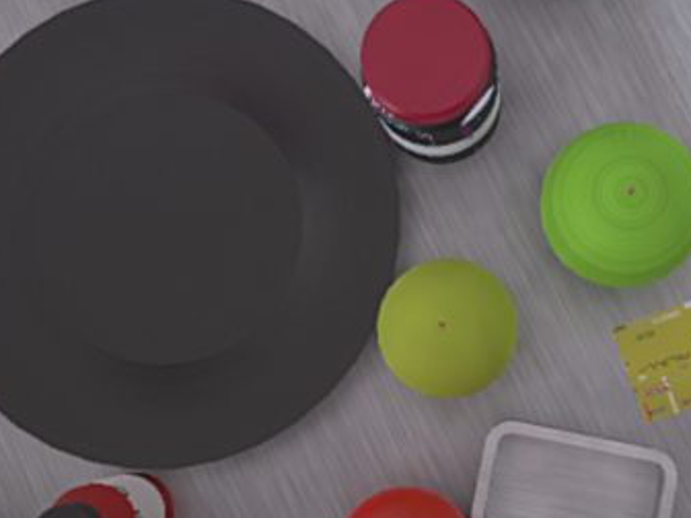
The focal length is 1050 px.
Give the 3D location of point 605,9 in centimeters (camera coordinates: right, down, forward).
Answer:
(14.4, -13.9, 57.4)

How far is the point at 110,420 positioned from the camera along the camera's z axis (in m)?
0.583

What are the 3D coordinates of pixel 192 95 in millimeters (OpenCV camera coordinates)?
(-85, -91, 605)

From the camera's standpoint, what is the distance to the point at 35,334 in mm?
600

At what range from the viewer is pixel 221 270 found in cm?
59.1

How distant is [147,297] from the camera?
597 mm

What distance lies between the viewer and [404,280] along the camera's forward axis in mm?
526

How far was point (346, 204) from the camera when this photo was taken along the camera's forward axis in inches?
22.66

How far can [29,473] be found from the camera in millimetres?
602

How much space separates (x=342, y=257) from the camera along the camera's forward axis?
1.879 feet

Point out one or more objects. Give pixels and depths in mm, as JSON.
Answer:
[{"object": "jar", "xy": [432, 77], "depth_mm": 483}, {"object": "tray", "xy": [574, 496], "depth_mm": 546}]
